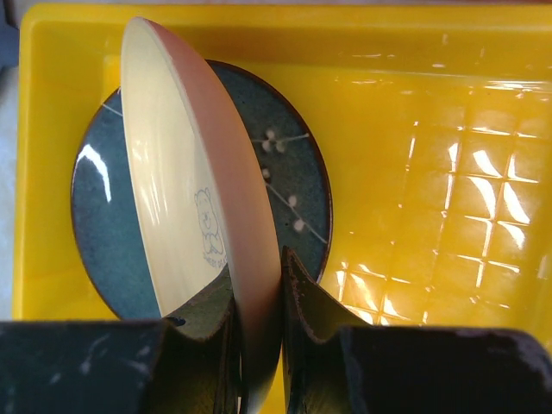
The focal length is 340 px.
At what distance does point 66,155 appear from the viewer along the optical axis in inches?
10.46

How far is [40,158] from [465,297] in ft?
1.029

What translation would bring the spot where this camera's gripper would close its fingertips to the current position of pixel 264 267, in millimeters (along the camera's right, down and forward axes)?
(0, -4, -53)

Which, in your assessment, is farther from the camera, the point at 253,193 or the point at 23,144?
the point at 23,144

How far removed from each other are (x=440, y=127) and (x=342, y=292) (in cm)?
12.7

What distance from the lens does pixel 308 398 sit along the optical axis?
2.45 inches

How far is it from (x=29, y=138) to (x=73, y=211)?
62mm

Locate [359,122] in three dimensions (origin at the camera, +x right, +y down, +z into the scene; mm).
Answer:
(56, -58, 225)

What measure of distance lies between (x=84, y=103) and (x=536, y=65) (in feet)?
1.007

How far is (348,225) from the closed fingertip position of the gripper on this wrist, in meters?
0.101

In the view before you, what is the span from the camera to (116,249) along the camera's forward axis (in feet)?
0.886

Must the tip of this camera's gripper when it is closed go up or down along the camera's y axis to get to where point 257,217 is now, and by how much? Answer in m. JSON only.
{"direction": "up", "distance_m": 0.018}

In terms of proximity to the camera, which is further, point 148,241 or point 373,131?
point 148,241

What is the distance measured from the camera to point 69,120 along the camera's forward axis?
26.2 centimetres

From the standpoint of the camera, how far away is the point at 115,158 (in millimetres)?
261

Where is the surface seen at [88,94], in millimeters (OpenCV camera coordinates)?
(-151, -93, 270)

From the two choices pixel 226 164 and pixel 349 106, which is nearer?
pixel 226 164

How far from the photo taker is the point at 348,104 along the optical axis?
0.226 meters

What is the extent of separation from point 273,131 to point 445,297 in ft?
0.507

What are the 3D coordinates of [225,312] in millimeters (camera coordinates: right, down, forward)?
(-12, 25, 81)

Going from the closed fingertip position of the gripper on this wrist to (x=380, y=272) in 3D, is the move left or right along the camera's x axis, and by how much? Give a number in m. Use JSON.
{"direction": "right", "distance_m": 0.075}

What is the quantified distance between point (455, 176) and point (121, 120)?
0.238 meters

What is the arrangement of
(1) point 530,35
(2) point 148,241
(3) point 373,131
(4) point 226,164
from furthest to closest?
(2) point 148,241, (3) point 373,131, (1) point 530,35, (4) point 226,164

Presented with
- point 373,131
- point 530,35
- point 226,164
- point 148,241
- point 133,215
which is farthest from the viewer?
point 133,215

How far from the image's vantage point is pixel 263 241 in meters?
0.097

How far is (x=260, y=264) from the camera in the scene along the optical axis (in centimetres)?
9.5

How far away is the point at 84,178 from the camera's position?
266 millimetres
